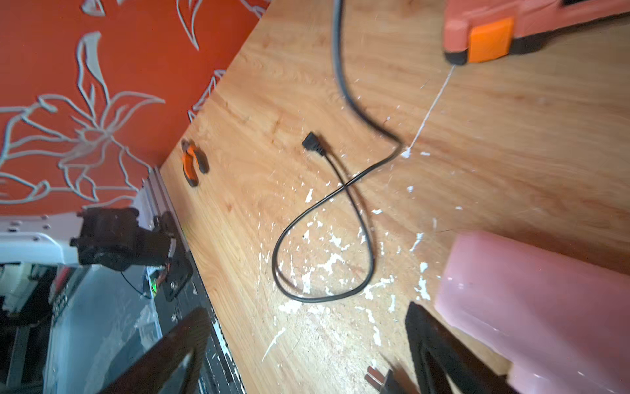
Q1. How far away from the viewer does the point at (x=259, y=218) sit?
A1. 14.4 inches.

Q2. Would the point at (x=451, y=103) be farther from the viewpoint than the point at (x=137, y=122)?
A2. No.

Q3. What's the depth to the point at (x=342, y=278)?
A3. 10.3 inches.

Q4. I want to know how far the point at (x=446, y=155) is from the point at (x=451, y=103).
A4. 2.5 inches.

